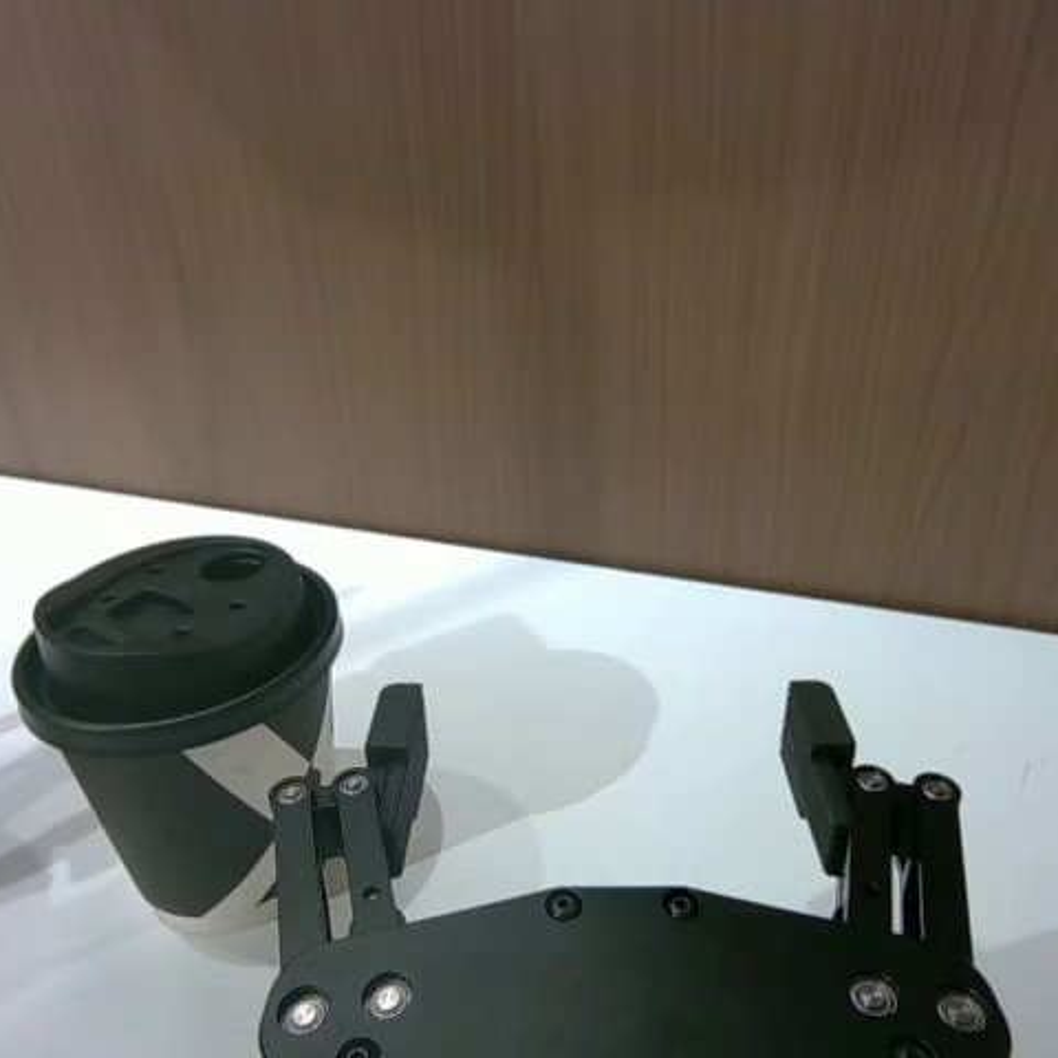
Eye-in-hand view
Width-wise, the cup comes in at 8.3 cm.
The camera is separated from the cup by 22.3 cm.
